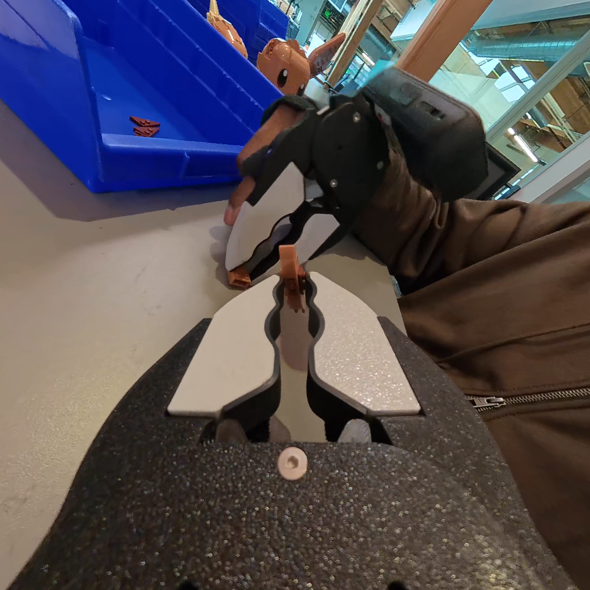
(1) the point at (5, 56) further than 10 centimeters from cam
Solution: yes
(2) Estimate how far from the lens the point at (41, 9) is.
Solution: 12.0 centimeters
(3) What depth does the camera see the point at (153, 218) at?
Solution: 20.4 centimeters
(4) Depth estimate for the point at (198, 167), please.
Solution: 21.9 centimeters
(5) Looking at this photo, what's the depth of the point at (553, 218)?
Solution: 31.3 centimeters
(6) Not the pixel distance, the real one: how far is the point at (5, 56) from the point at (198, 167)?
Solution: 12.2 centimeters
